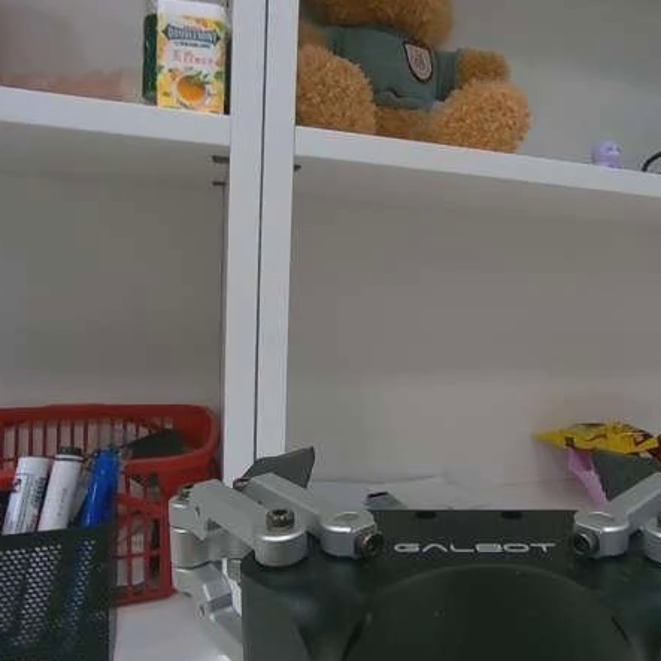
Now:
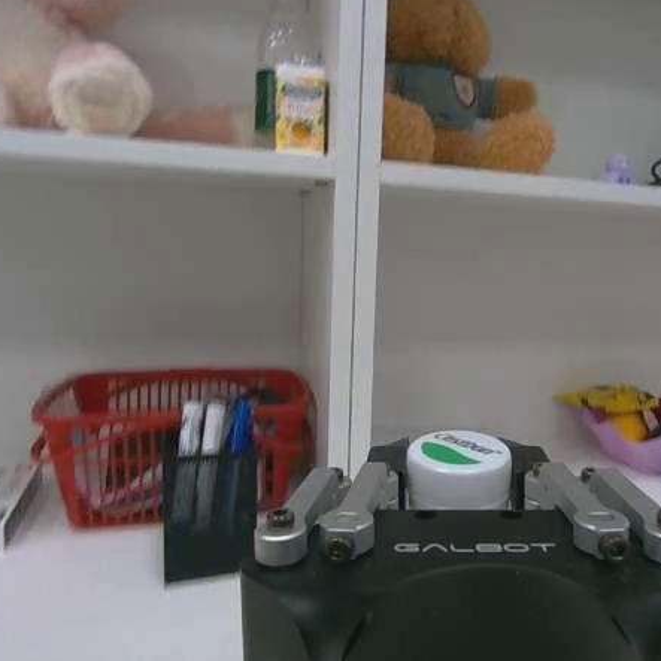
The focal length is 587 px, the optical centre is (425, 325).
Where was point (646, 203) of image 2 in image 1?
[644, 193]
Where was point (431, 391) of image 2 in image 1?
[386, 431]
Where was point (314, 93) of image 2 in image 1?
[208, 37]
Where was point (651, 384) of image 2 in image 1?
[646, 421]
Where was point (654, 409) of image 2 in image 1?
[652, 451]
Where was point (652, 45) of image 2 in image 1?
[640, 30]
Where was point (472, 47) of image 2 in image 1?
[428, 8]
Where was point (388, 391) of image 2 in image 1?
[332, 432]
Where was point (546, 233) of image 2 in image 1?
[522, 242]
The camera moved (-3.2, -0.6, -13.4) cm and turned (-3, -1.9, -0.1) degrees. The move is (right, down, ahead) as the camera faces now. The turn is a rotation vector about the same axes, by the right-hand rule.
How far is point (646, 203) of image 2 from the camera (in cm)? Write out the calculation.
In image 1: (644, 193)
Lens distortion: small
With the camera's turn undone = (644, 193) rotated by (3, 1.9, 0.1) degrees = (670, 159)
Parallax in y = 159 − 203 = -44 px
Pixels from centre = 159 − 325 = -166 px
Depth = (focal length × move down − pixels from centre × move ahead) ÷ parallax = (587 × (-0.6) − (-166) × (-13.4)) ÷ (-44) = (-352.2 − 2224.4) ÷ (-44) = -2576.6 ÷ (-44) = 58.6 cm
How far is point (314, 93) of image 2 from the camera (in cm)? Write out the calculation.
In image 1: (208, 37)
Lens distortion: small
With the camera's turn undone = (208, 37) rotated by (3, 1.9, 0.1) degrees = (225, 1)
Parallax in y = 1 − 93 = -92 px
Pixels from centre = 1 − 325 = -324 px
Depth = (focal length × move down − pixels from centre × move ahead) ÷ parallax = (587 × (-0.6) − (-324) × (-13.4)) ÷ (-92) = (-352.2 − 4341.6) ÷ (-92) = -4693.8 ÷ (-92) = 51.0 cm
